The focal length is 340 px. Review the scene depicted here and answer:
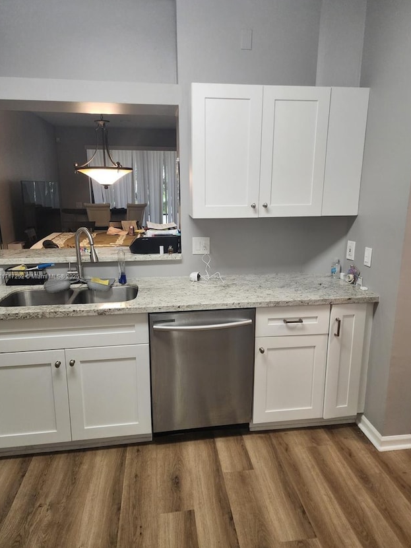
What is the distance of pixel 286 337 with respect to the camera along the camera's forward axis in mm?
2012

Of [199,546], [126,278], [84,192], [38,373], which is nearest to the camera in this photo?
[199,546]

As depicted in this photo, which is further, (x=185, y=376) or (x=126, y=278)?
(x=126, y=278)

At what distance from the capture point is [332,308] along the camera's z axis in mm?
2001

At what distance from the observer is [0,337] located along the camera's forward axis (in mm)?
1785

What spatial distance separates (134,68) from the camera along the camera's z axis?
7.17 feet

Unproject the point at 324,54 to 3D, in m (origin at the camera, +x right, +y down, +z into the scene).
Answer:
(0.77, -1.42, 2.23)

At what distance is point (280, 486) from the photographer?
5.76 feet

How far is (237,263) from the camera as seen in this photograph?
249 centimetres

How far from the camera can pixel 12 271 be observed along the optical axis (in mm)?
2209

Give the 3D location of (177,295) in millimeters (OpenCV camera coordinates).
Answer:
(-164, 128, 2030)

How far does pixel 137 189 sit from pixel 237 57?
125 inches

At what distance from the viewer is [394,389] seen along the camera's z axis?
1.98 meters

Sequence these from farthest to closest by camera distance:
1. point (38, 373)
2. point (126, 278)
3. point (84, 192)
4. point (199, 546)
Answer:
point (84, 192)
point (126, 278)
point (38, 373)
point (199, 546)

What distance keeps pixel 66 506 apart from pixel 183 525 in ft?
1.89

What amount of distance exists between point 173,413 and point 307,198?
153cm

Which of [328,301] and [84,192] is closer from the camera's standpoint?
[328,301]

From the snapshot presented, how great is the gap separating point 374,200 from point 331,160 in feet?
1.15

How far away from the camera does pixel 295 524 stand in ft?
5.07

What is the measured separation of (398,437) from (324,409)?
0.43 meters

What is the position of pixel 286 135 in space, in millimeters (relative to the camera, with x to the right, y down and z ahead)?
(477, -816, 2022)

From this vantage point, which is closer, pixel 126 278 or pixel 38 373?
pixel 38 373

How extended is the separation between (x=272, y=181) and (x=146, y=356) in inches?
50.0
